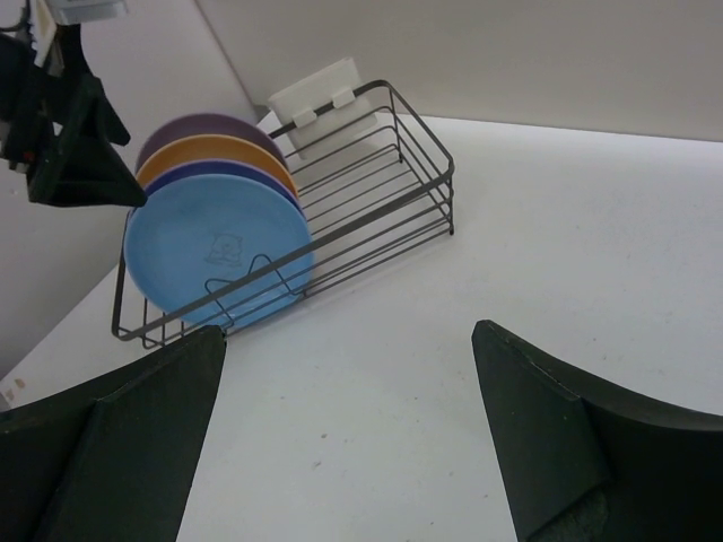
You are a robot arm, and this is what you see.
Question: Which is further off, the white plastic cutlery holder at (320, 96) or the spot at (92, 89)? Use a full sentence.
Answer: Between the white plastic cutlery holder at (320, 96) and the spot at (92, 89), the more distant from the lens is the white plastic cutlery holder at (320, 96).

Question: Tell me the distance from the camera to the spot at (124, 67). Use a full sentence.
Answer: In camera coordinates, the spot at (124, 67) has a depth of 761 millimeters.

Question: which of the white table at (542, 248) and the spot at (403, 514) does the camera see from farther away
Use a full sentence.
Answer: From the camera's viewpoint, the farther of the white table at (542, 248) and the spot at (403, 514) is the white table at (542, 248).

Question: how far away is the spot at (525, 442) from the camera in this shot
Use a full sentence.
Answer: Relative to the camera, the spot at (525, 442) sits at a depth of 101 millimeters.

